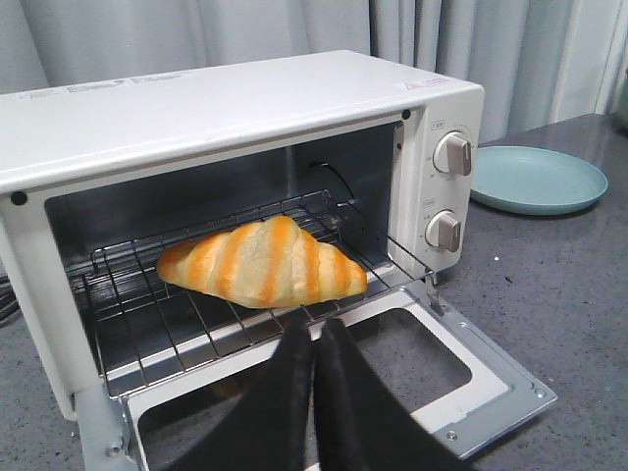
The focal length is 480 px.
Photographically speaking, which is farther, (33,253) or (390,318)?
(390,318)

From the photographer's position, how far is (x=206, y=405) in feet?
1.205

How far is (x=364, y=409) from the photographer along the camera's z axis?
75mm

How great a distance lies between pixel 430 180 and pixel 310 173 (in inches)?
6.46

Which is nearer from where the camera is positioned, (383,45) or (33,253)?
(33,253)

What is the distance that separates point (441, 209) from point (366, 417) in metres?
0.356

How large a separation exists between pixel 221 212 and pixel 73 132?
8.38 inches

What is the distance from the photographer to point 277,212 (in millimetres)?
536

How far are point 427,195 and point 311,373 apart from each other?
324 mm

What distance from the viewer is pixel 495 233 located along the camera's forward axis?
0.567m

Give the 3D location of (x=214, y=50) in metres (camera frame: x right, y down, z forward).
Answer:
(-0.116, -0.192, 0.563)

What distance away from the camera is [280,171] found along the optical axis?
52.0 cm

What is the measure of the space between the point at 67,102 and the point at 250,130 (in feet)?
0.557

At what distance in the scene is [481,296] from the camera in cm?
46.7

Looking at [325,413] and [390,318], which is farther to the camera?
[390,318]

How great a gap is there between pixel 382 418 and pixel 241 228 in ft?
0.959

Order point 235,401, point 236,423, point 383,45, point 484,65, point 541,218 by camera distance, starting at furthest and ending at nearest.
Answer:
1. point 484,65
2. point 383,45
3. point 541,218
4. point 235,401
5. point 236,423

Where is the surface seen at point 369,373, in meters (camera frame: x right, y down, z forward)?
(0.010, 0.028, 0.086)

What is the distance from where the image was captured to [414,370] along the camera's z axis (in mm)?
392

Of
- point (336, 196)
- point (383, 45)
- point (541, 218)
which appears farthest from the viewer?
point (383, 45)

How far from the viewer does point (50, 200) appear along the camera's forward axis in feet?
0.889

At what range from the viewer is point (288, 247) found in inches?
12.97

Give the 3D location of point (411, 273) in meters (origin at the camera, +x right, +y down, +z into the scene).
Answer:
(0.085, 0.050, 0.423)
